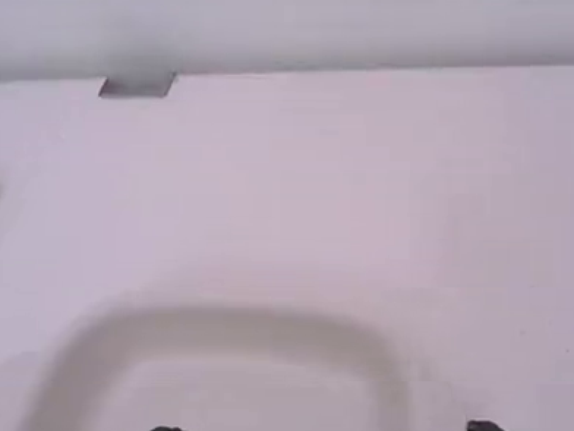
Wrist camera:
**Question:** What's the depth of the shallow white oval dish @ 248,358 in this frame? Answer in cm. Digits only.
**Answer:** 32

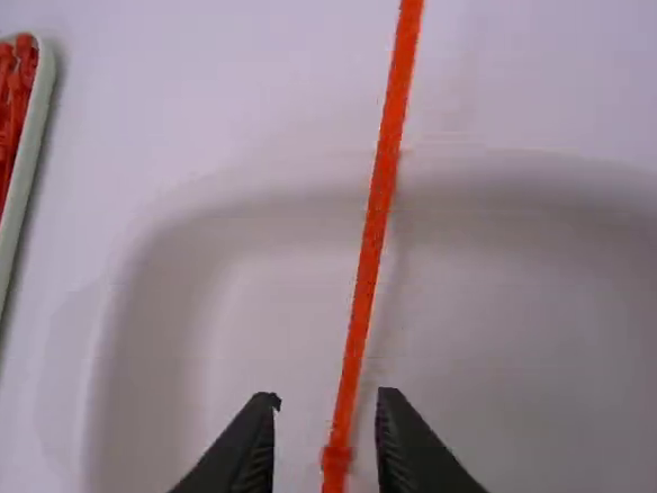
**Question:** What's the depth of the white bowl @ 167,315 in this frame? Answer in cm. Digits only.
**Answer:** 17

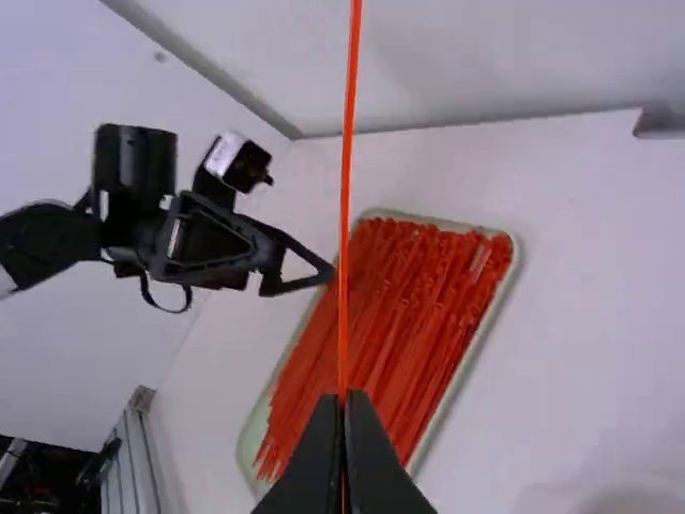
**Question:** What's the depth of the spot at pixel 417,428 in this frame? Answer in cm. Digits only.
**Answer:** 35

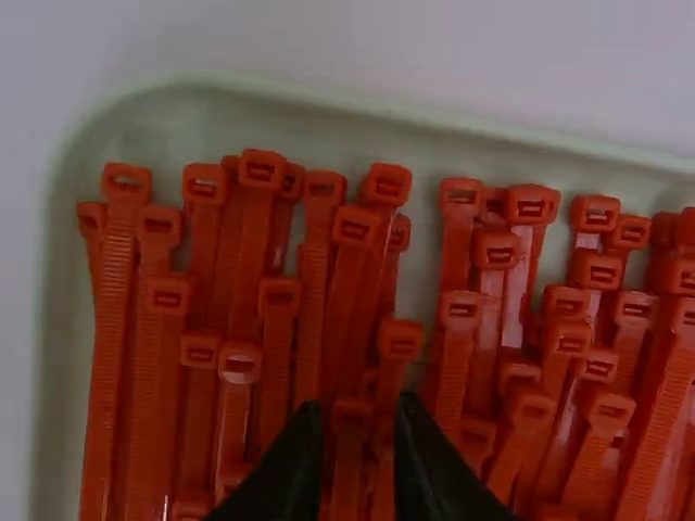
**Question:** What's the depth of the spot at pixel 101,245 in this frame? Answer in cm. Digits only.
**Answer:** 10

